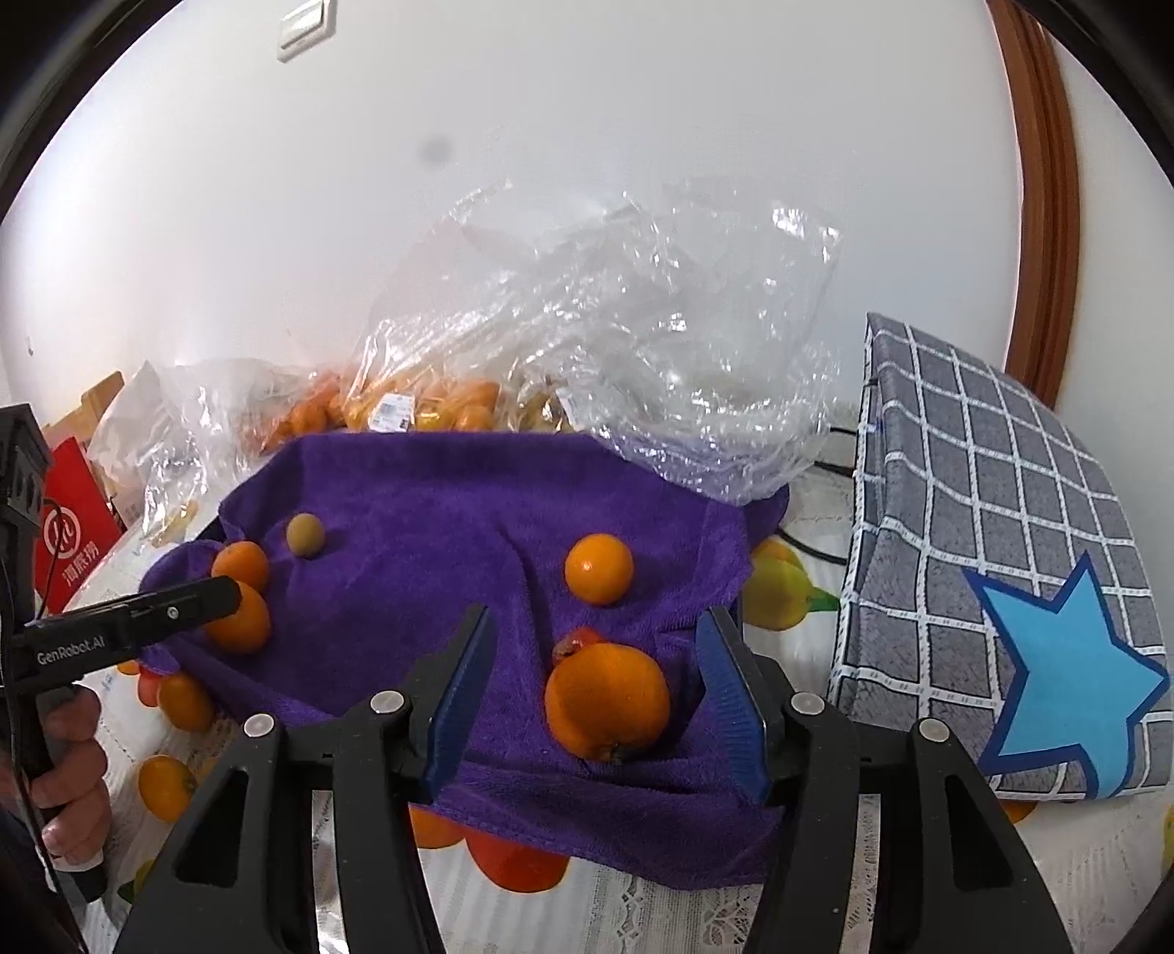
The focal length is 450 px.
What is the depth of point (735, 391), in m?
0.256
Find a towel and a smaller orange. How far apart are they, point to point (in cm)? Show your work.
Towel: at (441, 529), depth ≈ 25.9 cm
Smaller orange: at (599, 569), depth ≈ 19.6 cm
Offset in the image plane ≈ 9.5 cm
Depth offset = 25.9 − 19.6 = 6.3 cm
Total distance = √(offset in the image plane² + depth offset²) = √(9.5² + 6.3²) = 11.4 cm
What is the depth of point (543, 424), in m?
0.311
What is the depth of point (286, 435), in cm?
37.2
